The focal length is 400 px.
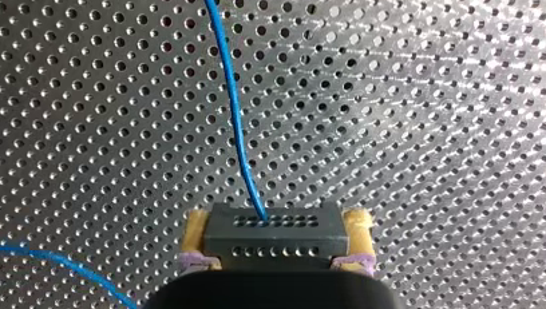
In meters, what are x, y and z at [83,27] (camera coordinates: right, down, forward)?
(-0.162, -0.108, 0.348)

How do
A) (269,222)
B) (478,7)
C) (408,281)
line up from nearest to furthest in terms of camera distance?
(269,222) < (478,7) < (408,281)

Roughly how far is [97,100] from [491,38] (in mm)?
347

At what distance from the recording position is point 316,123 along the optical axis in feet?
1.207

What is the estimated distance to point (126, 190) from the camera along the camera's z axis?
0.399 metres

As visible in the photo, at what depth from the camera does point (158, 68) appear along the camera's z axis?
35.6 cm

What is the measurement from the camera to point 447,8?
0.337 m

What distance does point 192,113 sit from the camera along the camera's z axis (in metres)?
0.367

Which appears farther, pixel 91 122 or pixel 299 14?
pixel 91 122

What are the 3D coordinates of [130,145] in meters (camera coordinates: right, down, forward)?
(-0.133, -0.009, 0.378)

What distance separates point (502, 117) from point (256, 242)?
1.086 feet

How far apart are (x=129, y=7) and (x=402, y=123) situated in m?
0.256

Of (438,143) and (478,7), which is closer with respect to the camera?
(478,7)

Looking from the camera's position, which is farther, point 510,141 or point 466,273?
point 466,273

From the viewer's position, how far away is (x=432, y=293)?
422 millimetres

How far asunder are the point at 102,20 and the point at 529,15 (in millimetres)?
355

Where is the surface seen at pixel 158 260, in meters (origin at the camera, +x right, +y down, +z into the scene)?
(-0.119, 0.110, 0.417)

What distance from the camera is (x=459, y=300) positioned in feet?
1.391

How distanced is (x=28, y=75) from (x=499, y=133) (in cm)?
42.4

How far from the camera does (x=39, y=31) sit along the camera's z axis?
1.141 feet

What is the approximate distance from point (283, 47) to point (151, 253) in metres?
0.245

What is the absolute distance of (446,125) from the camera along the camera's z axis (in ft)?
1.199

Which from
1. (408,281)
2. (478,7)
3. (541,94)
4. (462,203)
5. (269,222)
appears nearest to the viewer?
(269,222)
